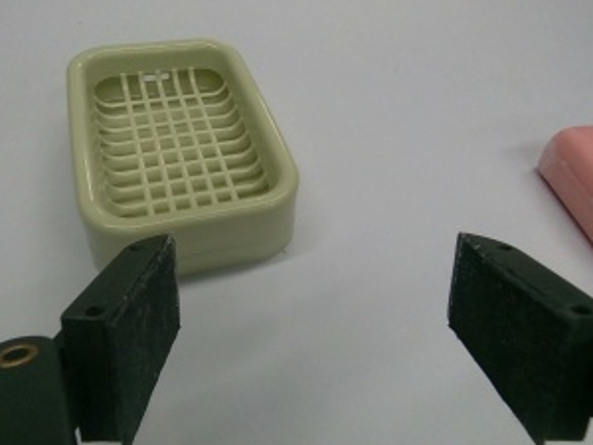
The camera is separated from the soap dish at (188,169) by 7.6 inches.
The estimated width of the soap dish at (188,169) is 3.3 inches.
